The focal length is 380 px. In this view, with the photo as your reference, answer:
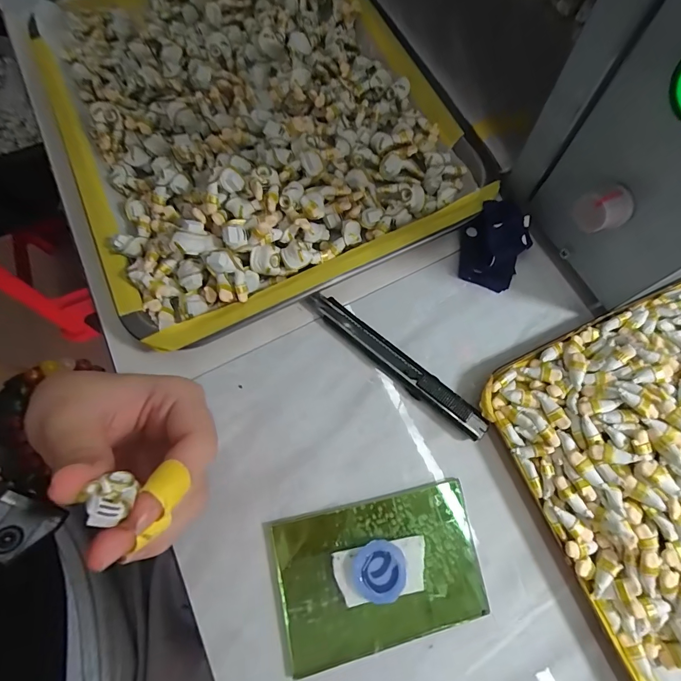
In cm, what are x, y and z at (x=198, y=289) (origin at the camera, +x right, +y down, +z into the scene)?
(-8.7, -3.3, 24.4)

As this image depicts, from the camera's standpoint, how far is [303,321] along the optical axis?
253mm

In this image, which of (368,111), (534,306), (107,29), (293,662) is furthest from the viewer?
(107,29)

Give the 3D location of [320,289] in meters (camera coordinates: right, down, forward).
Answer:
(-0.011, -0.033, 0.239)

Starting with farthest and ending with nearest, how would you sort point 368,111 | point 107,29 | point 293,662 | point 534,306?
point 107,29
point 368,111
point 534,306
point 293,662

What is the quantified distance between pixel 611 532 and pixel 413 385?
12.0 centimetres

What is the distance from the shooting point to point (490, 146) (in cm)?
24.9

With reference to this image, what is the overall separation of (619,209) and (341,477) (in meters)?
0.204

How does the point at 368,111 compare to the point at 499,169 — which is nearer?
the point at 499,169

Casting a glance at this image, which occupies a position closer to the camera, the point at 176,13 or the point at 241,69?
the point at 241,69

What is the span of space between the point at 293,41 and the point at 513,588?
39.6 centimetres

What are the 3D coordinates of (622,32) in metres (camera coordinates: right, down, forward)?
(0.118, -0.129, 0.145)

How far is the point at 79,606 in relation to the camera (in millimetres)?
316

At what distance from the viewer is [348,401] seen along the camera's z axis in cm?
23.4

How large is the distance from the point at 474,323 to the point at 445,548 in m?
0.131

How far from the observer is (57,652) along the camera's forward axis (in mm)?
315

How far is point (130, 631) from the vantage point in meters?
0.323

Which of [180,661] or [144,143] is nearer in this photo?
[144,143]

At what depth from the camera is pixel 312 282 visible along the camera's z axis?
237 mm

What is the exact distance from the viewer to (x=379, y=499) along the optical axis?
0.711 feet

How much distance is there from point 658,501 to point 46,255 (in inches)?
51.33

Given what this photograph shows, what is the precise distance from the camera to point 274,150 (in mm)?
252

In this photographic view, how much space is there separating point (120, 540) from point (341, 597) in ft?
0.369
